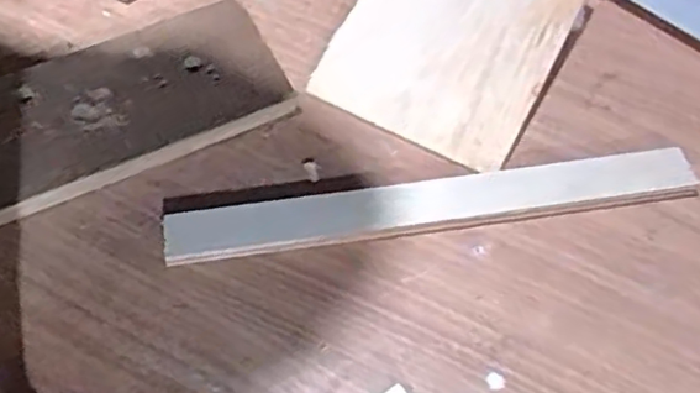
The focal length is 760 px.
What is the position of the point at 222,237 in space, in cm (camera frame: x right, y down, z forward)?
(-7.3, 2.4, 43.1)

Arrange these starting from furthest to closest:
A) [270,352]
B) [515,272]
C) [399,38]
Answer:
[399,38]
[515,272]
[270,352]

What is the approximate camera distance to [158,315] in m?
0.418

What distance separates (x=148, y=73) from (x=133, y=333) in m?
0.166

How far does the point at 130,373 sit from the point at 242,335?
63mm

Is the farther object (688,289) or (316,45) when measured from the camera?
(316,45)

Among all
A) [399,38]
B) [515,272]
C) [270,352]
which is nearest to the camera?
[270,352]

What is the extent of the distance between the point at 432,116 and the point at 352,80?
0.057 meters

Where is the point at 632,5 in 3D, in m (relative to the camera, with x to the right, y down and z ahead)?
(0.196, -0.134, 0.551)

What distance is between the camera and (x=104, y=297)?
42.1cm

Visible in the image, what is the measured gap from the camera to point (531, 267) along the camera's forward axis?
45.9cm

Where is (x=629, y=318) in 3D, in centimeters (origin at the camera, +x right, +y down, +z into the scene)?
(15.5, 6.7, 44.8)

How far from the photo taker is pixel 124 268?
0.431 m

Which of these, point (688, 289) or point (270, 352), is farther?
point (688, 289)

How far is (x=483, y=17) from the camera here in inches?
19.52

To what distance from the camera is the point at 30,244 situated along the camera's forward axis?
0.430m

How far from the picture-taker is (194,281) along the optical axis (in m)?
0.432

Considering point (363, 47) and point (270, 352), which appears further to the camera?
point (363, 47)

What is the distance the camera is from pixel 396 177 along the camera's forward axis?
1.548 ft

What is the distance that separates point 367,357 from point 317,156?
0.128 metres

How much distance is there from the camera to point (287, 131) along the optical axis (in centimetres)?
48.3

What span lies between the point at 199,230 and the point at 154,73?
0.371ft

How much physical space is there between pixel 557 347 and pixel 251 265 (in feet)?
0.573
